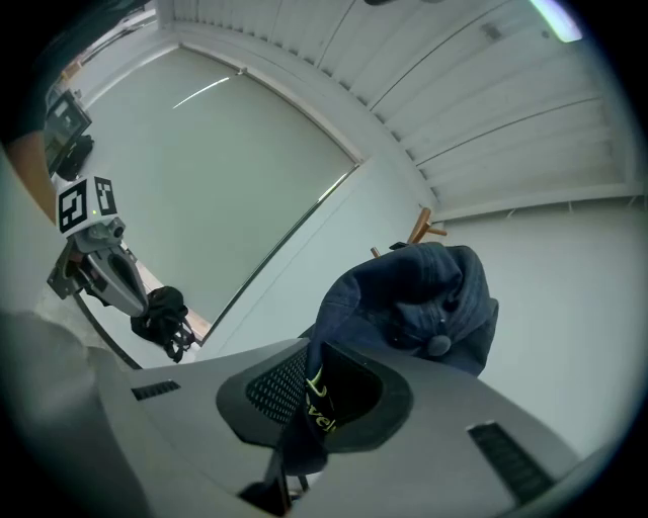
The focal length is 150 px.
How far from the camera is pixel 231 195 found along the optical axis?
0.948m

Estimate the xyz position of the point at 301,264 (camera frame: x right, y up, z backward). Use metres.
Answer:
(-0.143, -0.034, -0.933)

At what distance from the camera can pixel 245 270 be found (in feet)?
3.341

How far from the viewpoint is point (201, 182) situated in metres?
0.859

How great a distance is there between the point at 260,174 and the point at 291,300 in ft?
3.080

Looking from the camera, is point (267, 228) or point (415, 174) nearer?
point (267, 228)

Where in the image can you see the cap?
[416,305]

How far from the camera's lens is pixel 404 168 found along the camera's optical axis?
1.218 m

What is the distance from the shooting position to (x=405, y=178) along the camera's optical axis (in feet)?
4.107

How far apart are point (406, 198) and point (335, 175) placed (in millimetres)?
705

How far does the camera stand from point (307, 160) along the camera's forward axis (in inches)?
44.15

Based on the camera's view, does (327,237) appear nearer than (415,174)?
Yes

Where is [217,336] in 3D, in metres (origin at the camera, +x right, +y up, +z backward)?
(-0.646, -0.467, -0.752)

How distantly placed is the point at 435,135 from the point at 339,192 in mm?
1004

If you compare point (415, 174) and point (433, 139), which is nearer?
point (433, 139)

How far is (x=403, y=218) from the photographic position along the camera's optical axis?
128.1 cm

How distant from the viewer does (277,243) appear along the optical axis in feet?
3.583

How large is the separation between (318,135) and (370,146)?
468 mm
